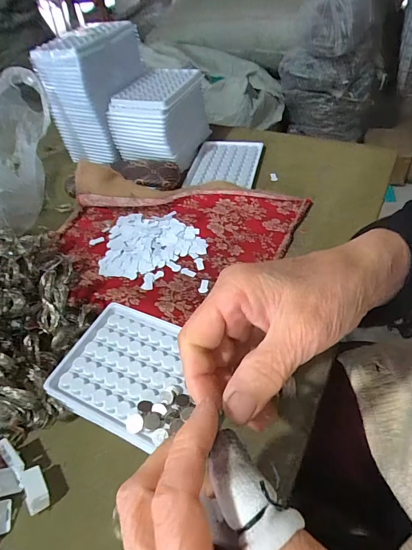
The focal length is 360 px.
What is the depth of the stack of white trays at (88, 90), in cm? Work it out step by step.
Endpoints: (101, 23), (101, 164)
Physical size ~ 21.1 cm
Apparent size = 164 - 23 = 141 px
Depth = focal length * physical size / apparent size = 360 * 21.1 / 141 = 53.9 cm
